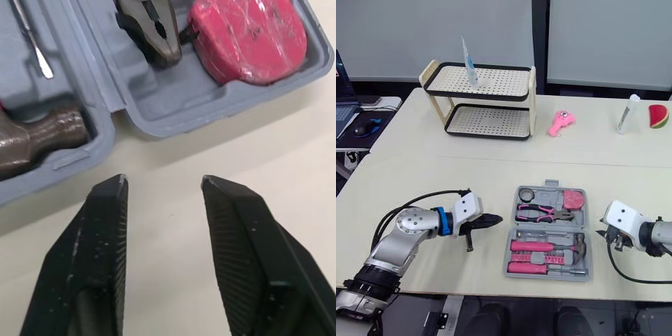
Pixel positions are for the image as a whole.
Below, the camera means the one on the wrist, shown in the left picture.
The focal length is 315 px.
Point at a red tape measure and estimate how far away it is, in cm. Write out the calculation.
Location: (246, 30)
Edges: (195, 47), (301, 22)
Apparent span = √((301 - 195)² + (47 - 22)²) = 109 px
Actual span ≈ 6.0 cm
Distance = focal length × actual span / apparent span = 315 × 6.0 / 109 = 17.3 cm
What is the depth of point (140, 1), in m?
0.15
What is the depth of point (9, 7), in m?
0.14
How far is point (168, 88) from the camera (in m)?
0.15
